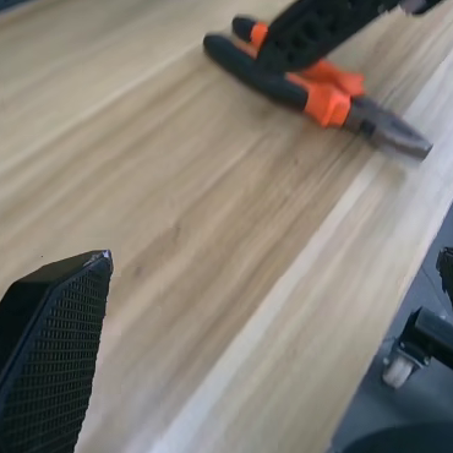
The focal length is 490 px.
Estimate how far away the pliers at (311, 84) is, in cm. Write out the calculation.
True span ≈ 15.0 cm
Opposite edges: (217, 34), (430, 147)
Span in the image = √((430 - 217)² + (147 - 34)²) = 241 px
Depth = focal length × true span / span in the image = 490 × 15.0 / 241 = 30.5 cm
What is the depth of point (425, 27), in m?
0.396
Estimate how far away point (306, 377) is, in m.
0.203
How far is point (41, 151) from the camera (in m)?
0.240
